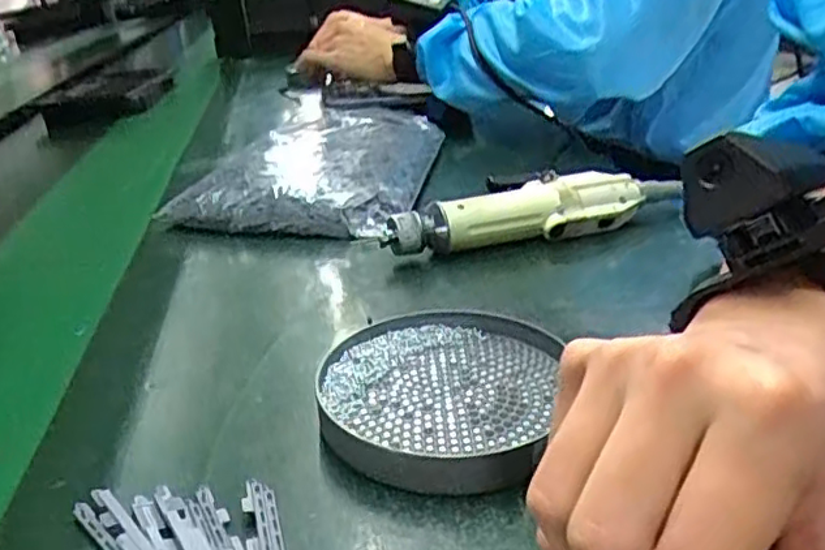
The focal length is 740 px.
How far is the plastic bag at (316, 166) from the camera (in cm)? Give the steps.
Opposite edges: (165, 203), (417, 201)
Real size across the line of sight ~ 21.3 cm
Size in pixels = sqrt((417 - 165)**2 + (203 - 201)**2) = 252 px
Depth = focal length * real size / size in pixels = 740 * 21.3 / 252 = 62.5 cm
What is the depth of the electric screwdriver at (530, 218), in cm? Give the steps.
Opposite edges: (386, 225), (682, 191)
Real size across the line of sight ~ 20.4 cm
Size in pixels = sqrt((682 - 386)**2 + (225 - 191)**2) = 298 px
Depth = focal length * real size / size in pixels = 740 * 20.4 / 298 = 50.7 cm
